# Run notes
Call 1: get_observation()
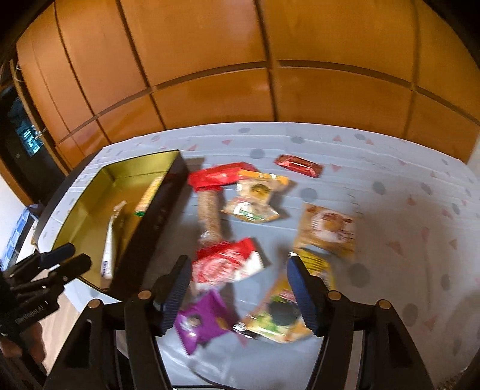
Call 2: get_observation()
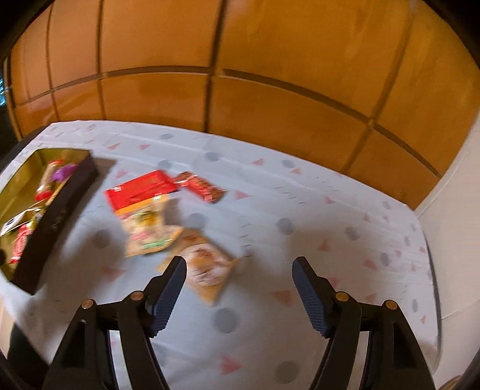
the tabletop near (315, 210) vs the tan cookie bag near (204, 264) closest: the tan cookie bag
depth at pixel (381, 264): 25.1 cm
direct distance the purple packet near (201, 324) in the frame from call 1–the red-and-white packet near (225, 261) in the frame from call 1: 7.9 cm
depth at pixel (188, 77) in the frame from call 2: 33.1 cm
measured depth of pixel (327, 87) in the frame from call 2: 28.4 cm
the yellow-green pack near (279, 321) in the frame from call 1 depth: 14.7 cm
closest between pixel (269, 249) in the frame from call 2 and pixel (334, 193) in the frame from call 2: pixel (269, 249) in the frame from call 2
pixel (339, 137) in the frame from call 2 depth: 35.8 cm
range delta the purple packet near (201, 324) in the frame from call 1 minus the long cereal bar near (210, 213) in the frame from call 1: -9.4 cm
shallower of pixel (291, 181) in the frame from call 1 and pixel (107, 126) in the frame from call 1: pixel (291, 181) in the frame from call 1
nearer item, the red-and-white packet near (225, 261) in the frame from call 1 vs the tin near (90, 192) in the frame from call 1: the red-and-white packet
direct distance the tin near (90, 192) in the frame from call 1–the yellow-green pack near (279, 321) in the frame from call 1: 49.0 cm
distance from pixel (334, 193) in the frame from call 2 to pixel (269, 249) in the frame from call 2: 20.2 cm
